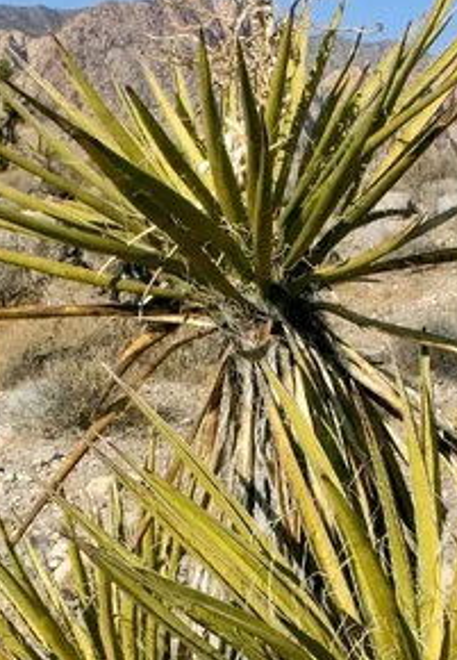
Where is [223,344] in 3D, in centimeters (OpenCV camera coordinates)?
(-1, 5, 342)

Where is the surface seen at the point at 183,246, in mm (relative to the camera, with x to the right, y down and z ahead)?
(-115, -209, 2813)

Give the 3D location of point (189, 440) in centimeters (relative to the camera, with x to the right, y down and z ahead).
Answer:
(-12, 34, 340)

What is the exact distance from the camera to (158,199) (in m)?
2.62

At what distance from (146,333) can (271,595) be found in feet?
4.01

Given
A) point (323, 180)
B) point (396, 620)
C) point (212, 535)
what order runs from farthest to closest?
point (323, 180)
point (212, 535)
point (396, 620)

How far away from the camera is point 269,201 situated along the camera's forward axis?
2.90m

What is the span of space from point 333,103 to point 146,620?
1.71 m

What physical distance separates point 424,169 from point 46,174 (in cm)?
1611

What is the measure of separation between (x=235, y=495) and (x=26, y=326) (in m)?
7.67

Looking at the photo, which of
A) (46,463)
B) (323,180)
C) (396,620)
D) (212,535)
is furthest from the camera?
(46,463)

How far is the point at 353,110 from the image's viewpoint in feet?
11.2

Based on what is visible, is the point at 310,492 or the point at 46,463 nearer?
the point at 310,492

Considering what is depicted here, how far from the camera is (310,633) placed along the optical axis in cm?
255

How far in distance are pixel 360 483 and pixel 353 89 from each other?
4.00 ft

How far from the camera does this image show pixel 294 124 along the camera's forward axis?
3118 millimetres

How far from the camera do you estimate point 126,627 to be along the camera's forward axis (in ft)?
11.4

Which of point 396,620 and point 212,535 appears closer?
point 396,620

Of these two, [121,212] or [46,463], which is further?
[46,463]

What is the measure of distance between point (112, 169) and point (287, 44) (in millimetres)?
672

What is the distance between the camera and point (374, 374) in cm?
333

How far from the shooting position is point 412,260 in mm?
3419

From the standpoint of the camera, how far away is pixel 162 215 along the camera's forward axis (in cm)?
274
